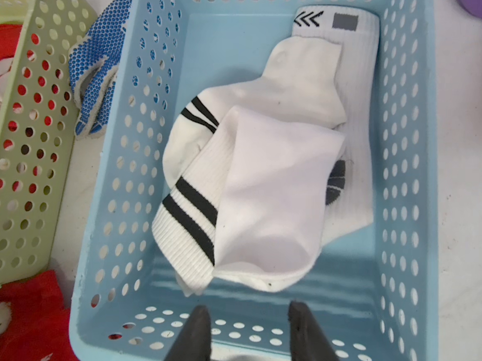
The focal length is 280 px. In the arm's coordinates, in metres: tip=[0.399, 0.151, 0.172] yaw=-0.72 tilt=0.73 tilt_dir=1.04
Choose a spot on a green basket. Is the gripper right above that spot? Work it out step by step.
Green basket: at (35, 45)
Spot straight below the gripper: (269, 286)
Offset right in the picture ≈ -0.200 m
Offset up in the picture ≈ 0.174 m
Picture right, in the arm's axes = (cos(yaw), sin(yaw)) = (cos(-0.72), sin(-0.72)) = (0.752, -0.659)
Picture up, in the arm's axes = (-sin(yaw), cos(yaw)) = (0.659, 0.752)
Move = offset right × picture right + offset up × picture up = -0.200 × (0.752, -0.659) + 0.174 × (0.659, 0.752) = (-0.036, 0.263) m
New position = tip + move = (0.399, 0.151) + (-0.036, 0.263) = (0.363, 0.414) m
Distance to move = √((-0.036)² + 0.263²) = 0.265 m
Lined up (within 0.02 m)? 0.265 ≥ 0.02, so no
